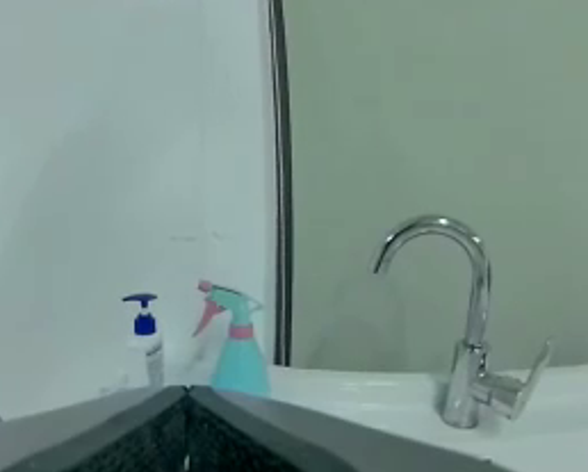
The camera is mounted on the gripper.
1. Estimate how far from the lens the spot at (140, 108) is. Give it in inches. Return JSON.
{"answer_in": 19.5}
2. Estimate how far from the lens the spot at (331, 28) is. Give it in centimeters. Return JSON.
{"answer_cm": 65.2}
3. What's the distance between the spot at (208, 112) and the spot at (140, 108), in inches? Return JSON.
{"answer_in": 4.7}
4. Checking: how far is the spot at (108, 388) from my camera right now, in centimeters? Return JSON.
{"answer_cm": 51.6}
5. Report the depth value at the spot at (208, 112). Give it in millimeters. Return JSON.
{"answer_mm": 493}
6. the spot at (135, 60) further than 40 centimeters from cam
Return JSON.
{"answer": true}
